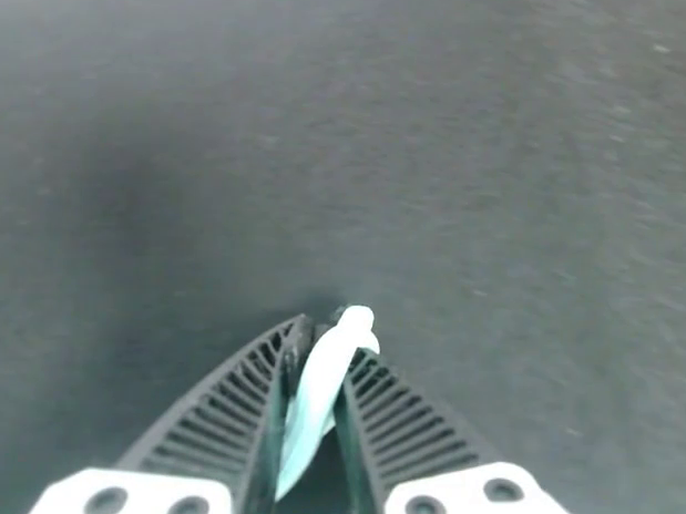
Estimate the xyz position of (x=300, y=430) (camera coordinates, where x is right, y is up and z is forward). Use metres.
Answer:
(-0.009, -0.039, 0.112)

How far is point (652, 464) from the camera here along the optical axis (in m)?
0.125

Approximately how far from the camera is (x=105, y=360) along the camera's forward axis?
0.476 feet

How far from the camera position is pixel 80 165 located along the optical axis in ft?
0.531

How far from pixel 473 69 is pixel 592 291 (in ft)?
0.247

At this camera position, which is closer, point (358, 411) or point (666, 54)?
point (358, 411)

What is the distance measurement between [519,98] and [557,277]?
0.182 ft

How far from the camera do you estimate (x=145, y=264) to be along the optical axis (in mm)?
151

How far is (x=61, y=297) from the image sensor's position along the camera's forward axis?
151mm

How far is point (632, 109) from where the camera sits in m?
0.147

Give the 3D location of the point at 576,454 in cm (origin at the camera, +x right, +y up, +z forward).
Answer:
(5.9, -5.0, 12.7)

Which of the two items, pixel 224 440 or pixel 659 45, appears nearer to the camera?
pixel 224 440

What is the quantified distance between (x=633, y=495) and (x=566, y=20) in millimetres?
136

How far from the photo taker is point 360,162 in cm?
15.2

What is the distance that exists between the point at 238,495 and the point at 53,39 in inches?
6.73

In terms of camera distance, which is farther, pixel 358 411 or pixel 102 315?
pixel 102 315

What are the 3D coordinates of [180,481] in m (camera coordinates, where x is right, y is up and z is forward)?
(-0.025, -0.034, 0.077)

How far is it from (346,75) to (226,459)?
120mm

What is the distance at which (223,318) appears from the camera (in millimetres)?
144

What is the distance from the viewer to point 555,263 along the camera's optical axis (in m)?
0.139
